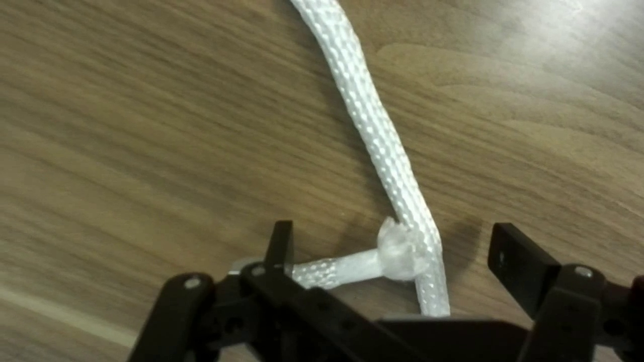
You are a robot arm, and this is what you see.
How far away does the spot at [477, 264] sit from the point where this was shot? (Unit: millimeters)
172 millimeters

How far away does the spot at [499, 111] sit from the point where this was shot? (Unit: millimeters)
152 millimeters

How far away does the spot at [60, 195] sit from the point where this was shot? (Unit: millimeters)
161 millimeters

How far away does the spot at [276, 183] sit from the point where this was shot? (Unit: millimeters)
160 millimeters

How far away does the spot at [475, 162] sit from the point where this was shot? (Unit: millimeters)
158 millimeters

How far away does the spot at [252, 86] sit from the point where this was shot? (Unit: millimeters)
148 millimeters

